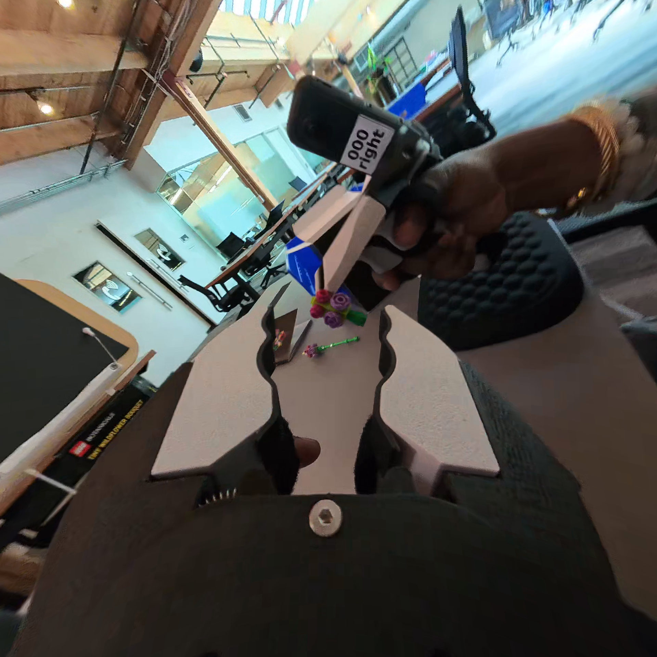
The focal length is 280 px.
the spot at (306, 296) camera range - 63.0cm.
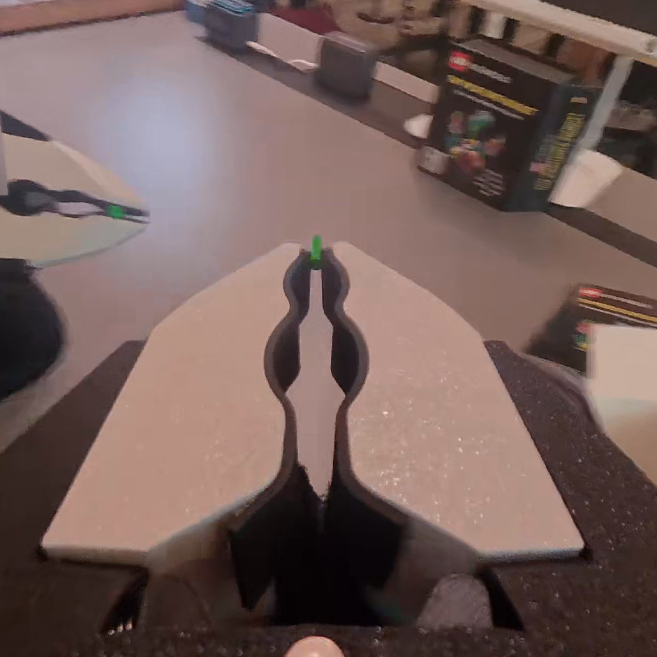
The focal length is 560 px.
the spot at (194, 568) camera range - 6.8cm.
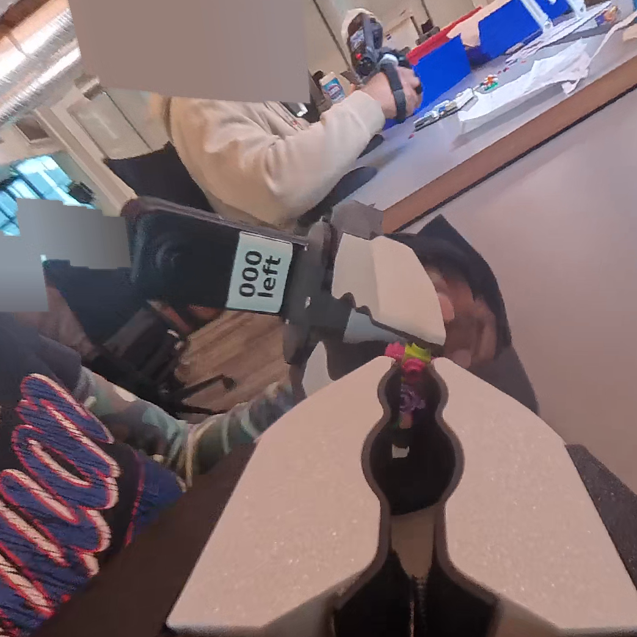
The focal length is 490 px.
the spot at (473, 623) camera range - 6.2cm.
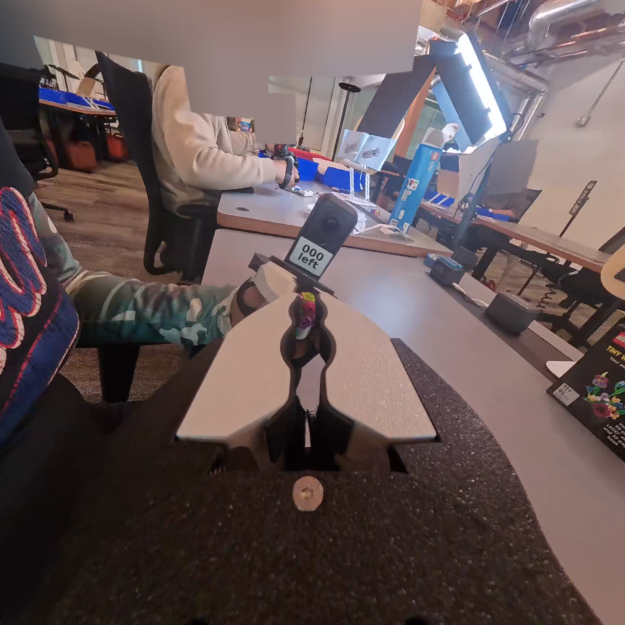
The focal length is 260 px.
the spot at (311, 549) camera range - 4.3cm.
